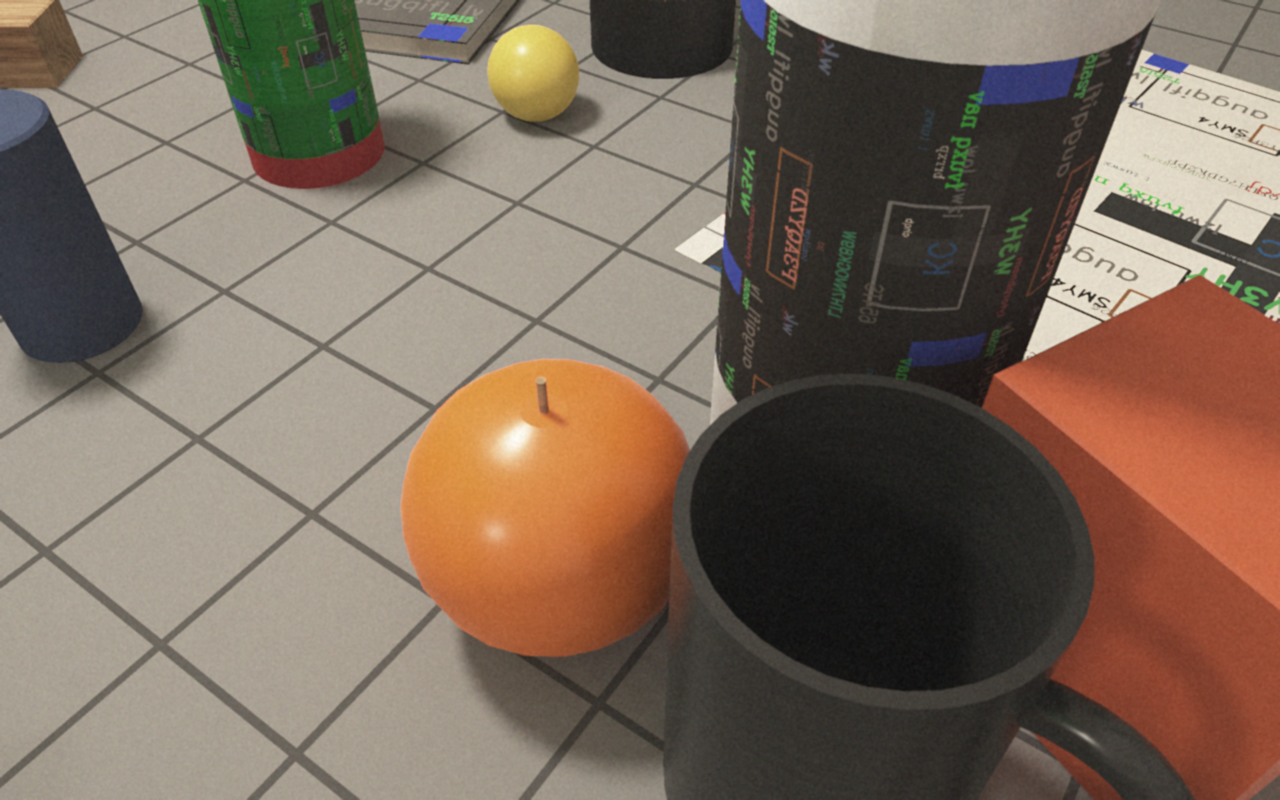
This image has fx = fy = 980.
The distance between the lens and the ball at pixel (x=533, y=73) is 0.438 meters.
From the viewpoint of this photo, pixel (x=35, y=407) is 0.337 meters away.
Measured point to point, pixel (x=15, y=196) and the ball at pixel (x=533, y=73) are 0.215 meters apart.
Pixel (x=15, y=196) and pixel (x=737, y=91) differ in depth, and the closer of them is pixel (x=737, y=91).
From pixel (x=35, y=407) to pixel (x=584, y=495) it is 0.226 meters.
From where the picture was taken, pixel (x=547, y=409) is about 0.233 meters away.
